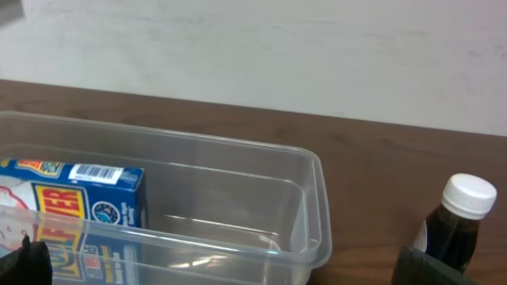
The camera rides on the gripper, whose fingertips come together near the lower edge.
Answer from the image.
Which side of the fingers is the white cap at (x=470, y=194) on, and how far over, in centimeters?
Right: 17.2cm

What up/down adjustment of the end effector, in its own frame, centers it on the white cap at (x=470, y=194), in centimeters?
Down: 5.8cm

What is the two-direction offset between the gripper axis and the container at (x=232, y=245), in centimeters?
Right: 0.6cm, then down: 6.5cm

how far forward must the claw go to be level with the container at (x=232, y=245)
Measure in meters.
Approx. 0.088m

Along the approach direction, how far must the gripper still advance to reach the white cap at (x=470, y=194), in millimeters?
Approx. 132mm

